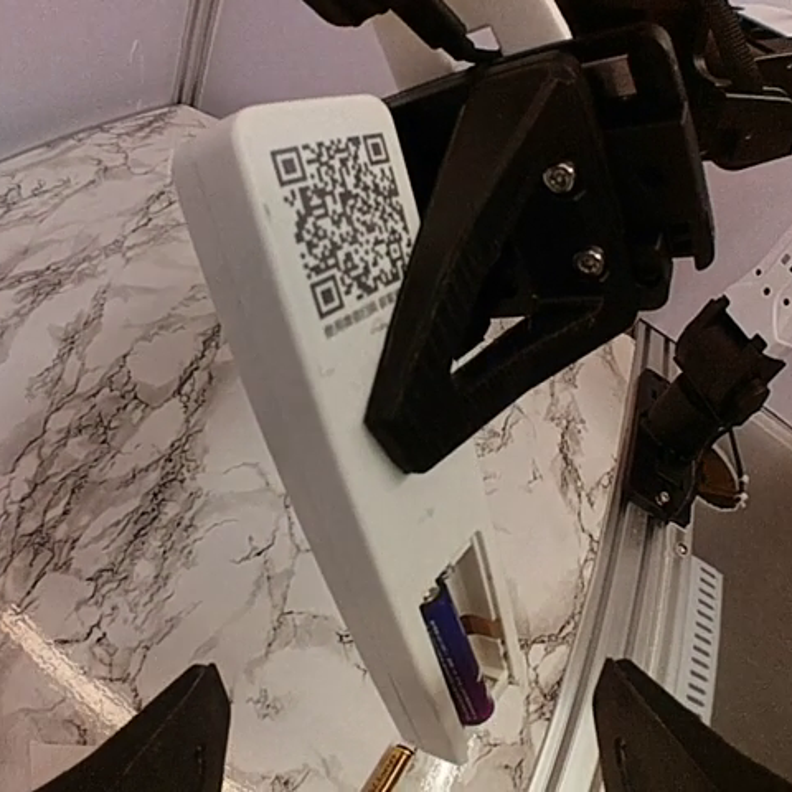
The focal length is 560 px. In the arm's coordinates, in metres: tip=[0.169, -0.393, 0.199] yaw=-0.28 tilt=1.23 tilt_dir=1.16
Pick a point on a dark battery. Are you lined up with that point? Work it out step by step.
Dark battery: pixel (457, 660)
Going straight down, the gripper lands at: (276, 786)
Gap right in the picture ≈ 0.015 m
Gap up in the picture ≈ 0.013 m
Picture right, in the arm's axes = (cos(yaw), sin(yaw)) = (cos(-0.28), sin(-0.28)) = (0.961, -0.276)
Picture up, in the arm's axes = (-sin(yaw), cos(yaw)) = (0.276, 0.961)
Move = gap right × picture right + gap up × picture up = 0.015 × (0.961, -0.276) + 0.013 × (0.276, 0.961) = (0.018, 0.008) m
New position = tip + move = (0.169, -0.393) + (0.018, 0.008) = (0.187, -0.385) m
Distance to move = √(0.018² + 0.008²) = 0.01970 m
Lined up (within 0.02 m)? 0.01970 < 0.02, so yes
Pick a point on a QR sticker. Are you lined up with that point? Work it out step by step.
QR sticker: pixel (337, 182)
Going straight down, the gripper lands at: (276, 786)
Gap right in the picture ≈ -0.033 m (measured in the arm's xy plane; from this camera angle, the point appears right of the landing spot)
Gap up in the picture ≈ 0.050 m
Picture right, in the arm's axes = (cos(yaw), sin(yaw)) = (cos(-0.28), sin(-0.28)) = (0.961, -0.276)
Picture up, in the arm's axes = (-sin(yaw), cos(yaw)) = (0.276, 0.961)
Move = gap right × picture right + gap up × picture up = -0.033 × (0.961, -0.276) + 0.050 × (0.276, 0.961) = (-0.018, 0.057) m
New position = tip + move = (0.169, -0.393) + (-0.018, 0.057) = (0.151, -0.336) m
Distance to move = √((-0.018)² + 0.057²) = 0.060 m
Lined up (within 0.02 m)? 0.060 ≥ 0.02, so no
